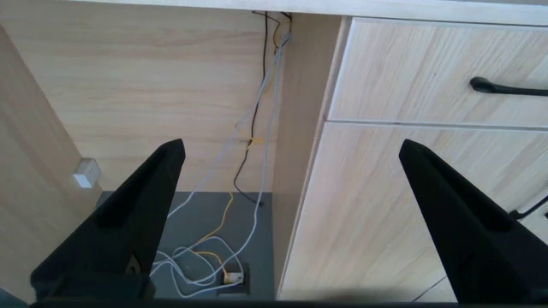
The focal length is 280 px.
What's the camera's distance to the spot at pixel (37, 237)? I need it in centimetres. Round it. Its depth is about 89 cm.
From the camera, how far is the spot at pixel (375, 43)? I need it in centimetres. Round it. 30 cm, roughly.
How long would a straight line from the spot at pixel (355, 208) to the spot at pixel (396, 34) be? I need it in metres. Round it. That's roughly 0.31 m.
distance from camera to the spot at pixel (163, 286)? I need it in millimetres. Maybe 1008 mm.
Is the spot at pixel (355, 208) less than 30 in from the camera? yes
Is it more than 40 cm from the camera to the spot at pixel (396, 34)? no
